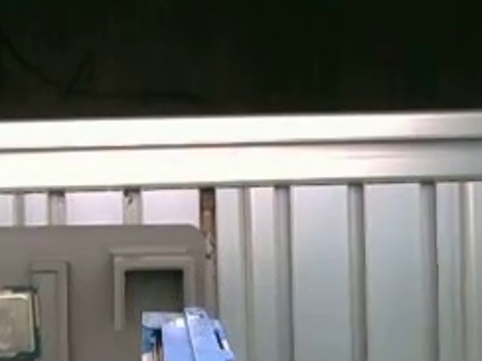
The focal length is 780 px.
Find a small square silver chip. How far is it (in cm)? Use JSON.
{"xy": [2, 318], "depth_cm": 39.0}
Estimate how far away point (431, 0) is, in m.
1.26
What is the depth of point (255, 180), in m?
0.41
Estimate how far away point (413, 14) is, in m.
1.26
